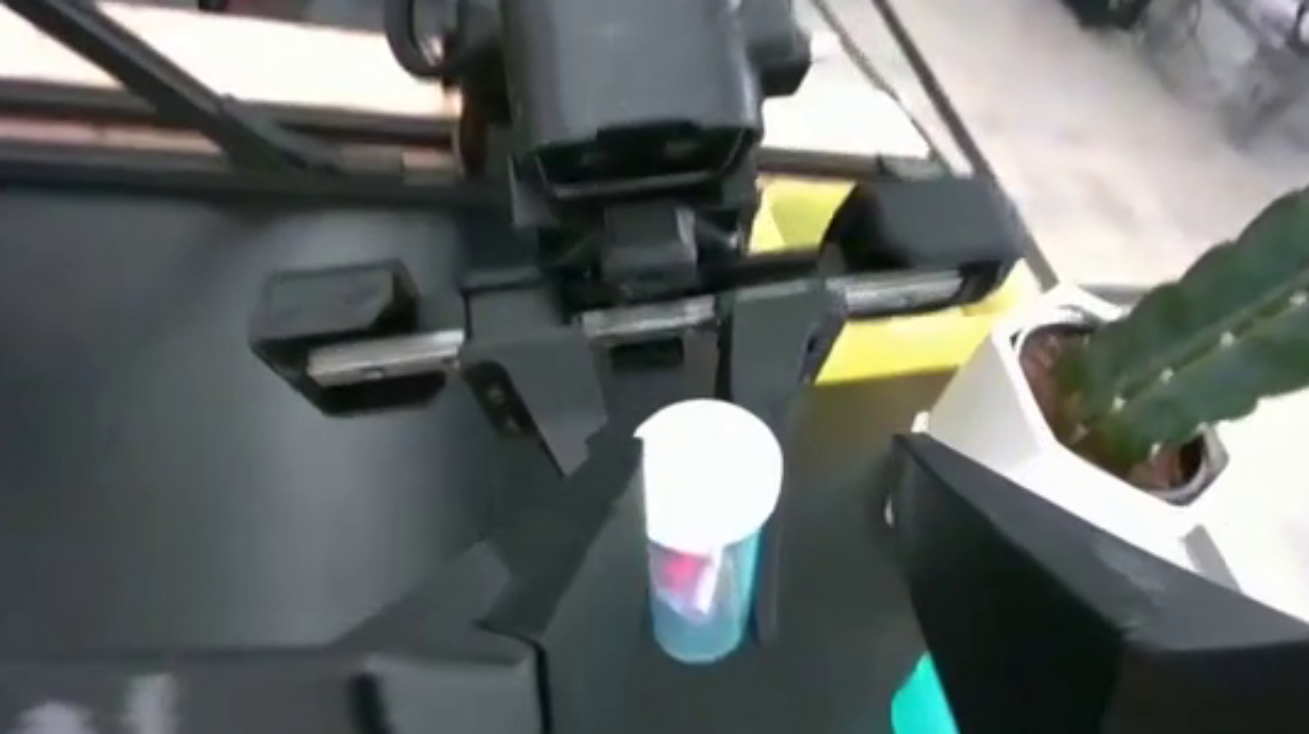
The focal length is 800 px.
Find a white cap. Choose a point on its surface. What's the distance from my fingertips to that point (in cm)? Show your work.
Where the fingertips would meet: at (786, 477), depth ~ 10.9 cm
White cap: at (710, 448), depth ~ 13.2 cm
Forward = object depth - fingertip depth = 13.2 - 10.9 = 2.3 cm
Right of the fingertips ~ -1.0 cm
Down from the fingertips ~ -0.1 cm
Straight-line distance = sqrt(forward**2 + right**2 + down**2) = sqrt(2.3**2 + (-1.0)**2 + (-0.1)**2) = 2.5 cm
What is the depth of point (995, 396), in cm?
39.5
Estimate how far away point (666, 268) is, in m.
0.176
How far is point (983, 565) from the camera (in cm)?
8.0
